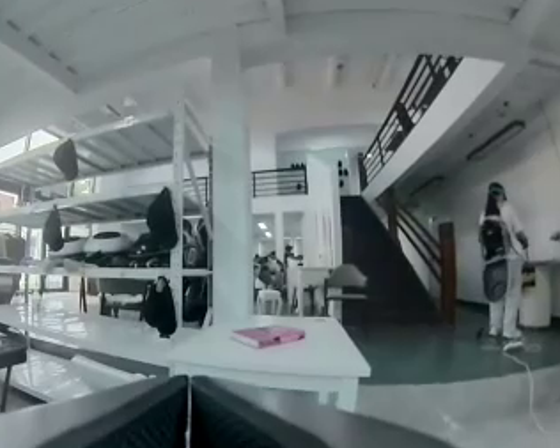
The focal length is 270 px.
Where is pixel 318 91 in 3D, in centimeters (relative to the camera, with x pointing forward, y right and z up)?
(683.4, 110.1, 341.8)

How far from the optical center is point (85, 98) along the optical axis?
198.2 cm

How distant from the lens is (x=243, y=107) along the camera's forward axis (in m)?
1.761

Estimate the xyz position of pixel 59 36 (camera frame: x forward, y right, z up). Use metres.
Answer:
(1.450, -1.647, 1.629)

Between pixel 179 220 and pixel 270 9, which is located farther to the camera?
pixel 270 9

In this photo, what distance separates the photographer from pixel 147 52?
195.3 cm

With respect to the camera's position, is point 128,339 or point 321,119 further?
point 321,119

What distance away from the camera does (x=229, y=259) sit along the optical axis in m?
1.585

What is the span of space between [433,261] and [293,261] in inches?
123.78

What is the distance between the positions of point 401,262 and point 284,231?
2993 millimetres

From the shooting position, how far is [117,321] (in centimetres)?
165.2

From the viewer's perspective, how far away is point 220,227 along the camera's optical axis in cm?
162.2

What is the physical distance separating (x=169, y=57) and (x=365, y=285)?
3.081m

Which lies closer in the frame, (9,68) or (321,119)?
(9,68)

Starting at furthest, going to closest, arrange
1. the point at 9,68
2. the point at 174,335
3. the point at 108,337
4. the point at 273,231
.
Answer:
1. the point at 273,231
2. the point at 9,68
3. the point at 108,337
4. the point at 174,335

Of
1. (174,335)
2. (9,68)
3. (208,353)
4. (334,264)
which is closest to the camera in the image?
(208,353)

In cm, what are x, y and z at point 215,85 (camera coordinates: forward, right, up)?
(179.6, -41.9, 101.1)

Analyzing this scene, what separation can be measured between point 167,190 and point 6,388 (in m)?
1.241

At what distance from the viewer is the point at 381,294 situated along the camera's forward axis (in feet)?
13.631

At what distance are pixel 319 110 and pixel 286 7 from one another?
5.374 m

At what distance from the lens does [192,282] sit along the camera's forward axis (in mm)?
2000

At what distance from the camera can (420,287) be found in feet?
13.212

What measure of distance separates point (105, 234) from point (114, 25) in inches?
66.77
